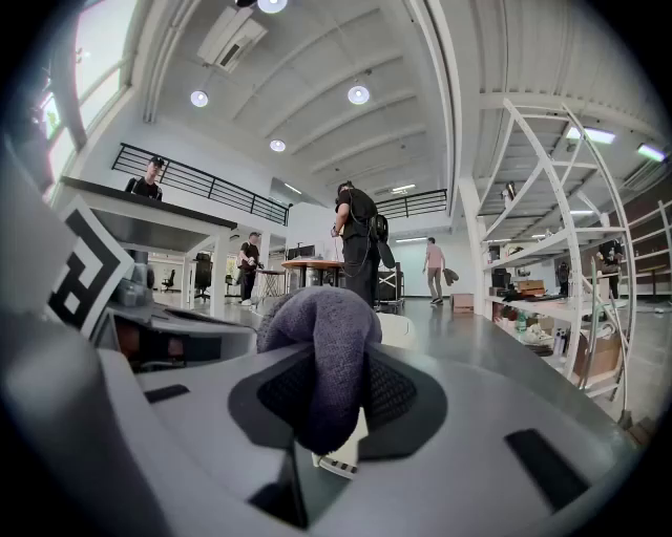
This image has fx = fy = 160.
> Compute the depth of the surface at (231, 150) in camera coordinates. Answer in a sentence.
From where the picture was taken, the surface at (231, 150) is about 437 cm away.
> Determine the distance from the person at (357, 239) to the surface at (400, 147). Answer in a sentence.
The straight-line distance between the person at (357, 239) and the surface at (400, 147) is 599 cm.
> Between the person at (357, 239) and the surface at (389, 300), which is nearer the lens? Answer in a sentence.
The nearer to the camera, of the surface at (389, 300) and the person at (357, 239), is the person at (357, 239).
> Which of the surface at (260, 127) and the surface at (277, 186) is the camera farther from? Answer in a sentence.
Comparing the surface at (260, 127) with the surface at (277, 186), the object at greater depth is the surface at (277, 186).
> What's the distance from my viewpoint to the surface at (327, 215)? Answer in a sentence.
The surface at (327, 215) has a depth from the camera of 496 cm.
> How far from the camera would you say the surface at (342, 177) is? Answer in a sentence.
The camera sees the surface at (342, 177) at a depth of 713 cm.
> Work out how far the surface at (400, 147) is from the camera's viewpoint. Tell me briefly.
The depth of the surface at (400, 147) is 506 cm.
